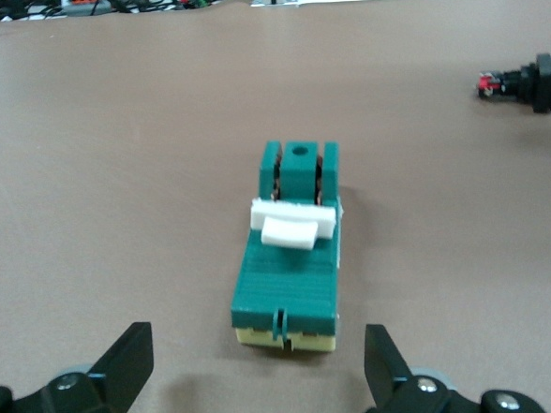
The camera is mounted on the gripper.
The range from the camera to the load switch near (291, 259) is 16.5cm.
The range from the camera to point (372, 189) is 24.3cm.
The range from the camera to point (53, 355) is 17.0cm.
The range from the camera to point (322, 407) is 14.3cm.
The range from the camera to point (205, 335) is 17.2cm.
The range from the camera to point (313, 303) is 14.8cm.
